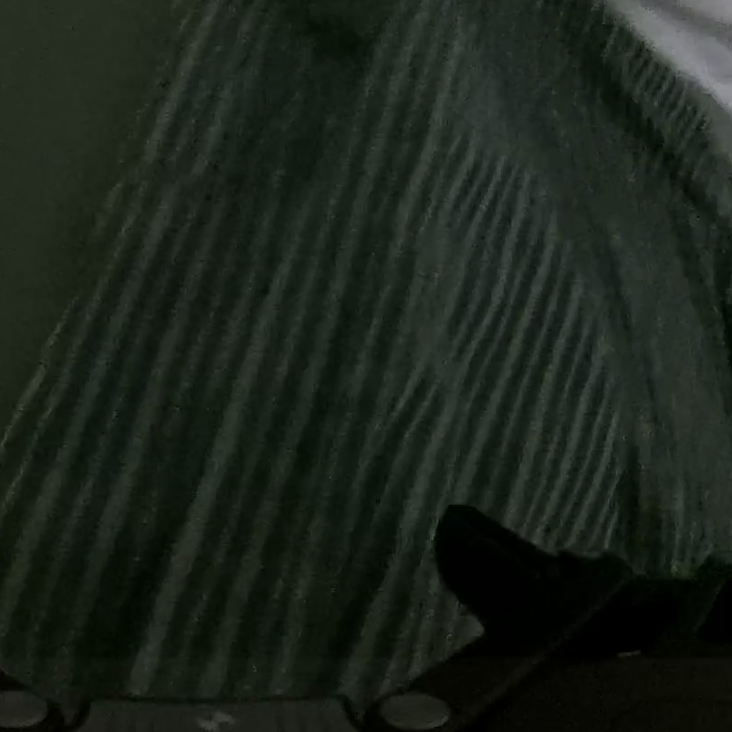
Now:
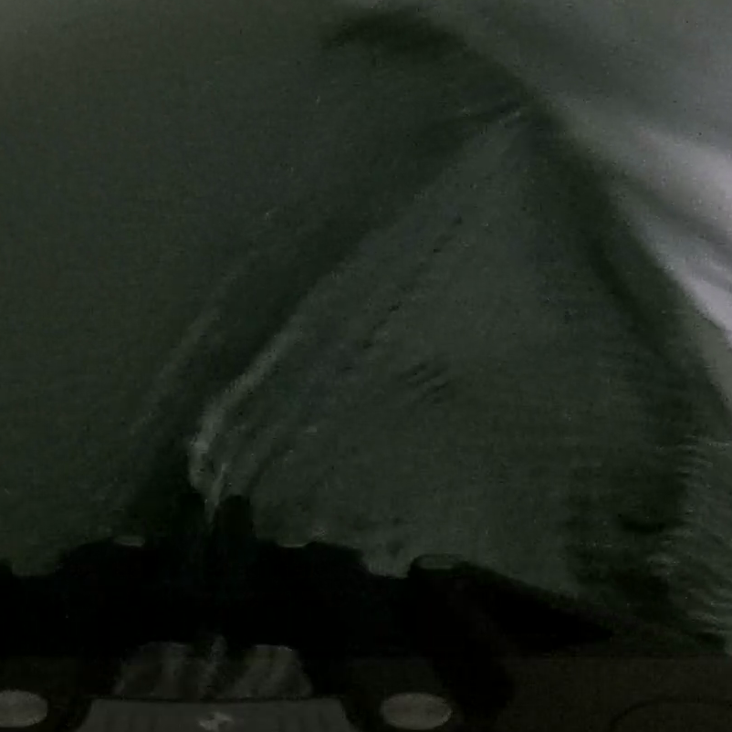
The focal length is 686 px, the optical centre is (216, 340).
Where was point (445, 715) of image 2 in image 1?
on the gripper
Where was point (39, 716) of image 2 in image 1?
on the gripper
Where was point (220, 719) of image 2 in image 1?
on the gripper
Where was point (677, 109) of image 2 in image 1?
out of view
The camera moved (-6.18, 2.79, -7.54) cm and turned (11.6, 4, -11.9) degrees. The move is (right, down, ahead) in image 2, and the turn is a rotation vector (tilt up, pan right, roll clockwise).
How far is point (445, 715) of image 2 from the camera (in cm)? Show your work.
Match in image 1: it moves with the camera, so can't triangulate
Estimated depth: about 5.9 cm
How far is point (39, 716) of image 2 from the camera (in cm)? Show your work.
Match in image 1: it moves with the camera, so can't triangulate
Estimated depth: about 5.8 cm
